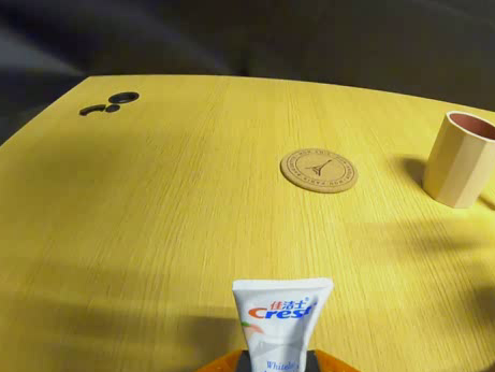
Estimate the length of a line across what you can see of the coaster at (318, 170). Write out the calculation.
True size ~ 9.6 cm
Opposite edges: (280, 170), (357, 170)
Size in the image = 357 - 280 = 77 px
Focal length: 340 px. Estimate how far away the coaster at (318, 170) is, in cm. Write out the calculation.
Distance = focal length * true size / size in the image = 340 * 9.6 / 77 = 42.4 cm
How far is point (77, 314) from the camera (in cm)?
21.7
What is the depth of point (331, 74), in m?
0.650
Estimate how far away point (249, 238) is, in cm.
30.9
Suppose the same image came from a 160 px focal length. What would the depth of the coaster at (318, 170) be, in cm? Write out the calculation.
Distance = focal length * true size / size in the image = 160 * 9.6 / 77 = 19.9 cm
